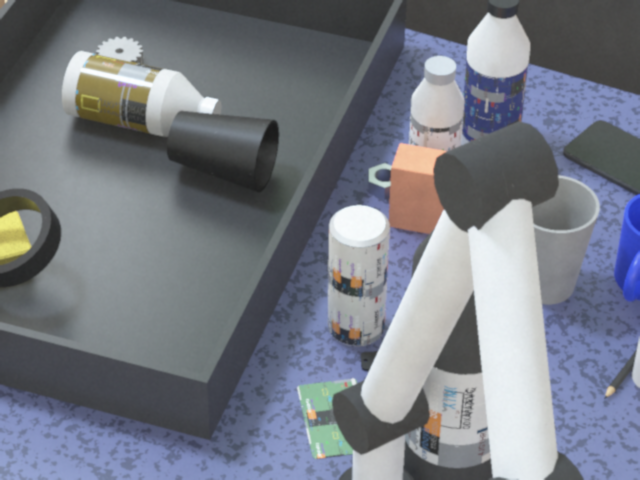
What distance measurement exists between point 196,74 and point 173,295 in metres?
0.338

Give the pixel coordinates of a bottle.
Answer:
[129,94]

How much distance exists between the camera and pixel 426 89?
1.687 metres

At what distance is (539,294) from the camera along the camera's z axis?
1060mm

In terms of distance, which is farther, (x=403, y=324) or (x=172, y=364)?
(x=172, y=364)

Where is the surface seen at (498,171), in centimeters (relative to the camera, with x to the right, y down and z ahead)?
(10.7, -4.1, 104.7)

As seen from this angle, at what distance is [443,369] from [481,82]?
1.474ft

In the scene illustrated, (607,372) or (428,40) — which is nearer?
(607,372)

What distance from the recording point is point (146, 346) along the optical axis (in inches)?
62.78

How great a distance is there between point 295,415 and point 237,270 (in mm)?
189

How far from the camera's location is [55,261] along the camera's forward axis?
167.5 cm

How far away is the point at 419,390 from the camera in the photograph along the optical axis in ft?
4.307

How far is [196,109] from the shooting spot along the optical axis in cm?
177.6

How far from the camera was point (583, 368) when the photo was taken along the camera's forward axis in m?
1.584

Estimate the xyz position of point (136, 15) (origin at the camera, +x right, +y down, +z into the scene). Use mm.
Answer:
(-207, -254, 1966)

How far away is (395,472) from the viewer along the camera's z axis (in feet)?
4.581

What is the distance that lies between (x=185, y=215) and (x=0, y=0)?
0.638 meters
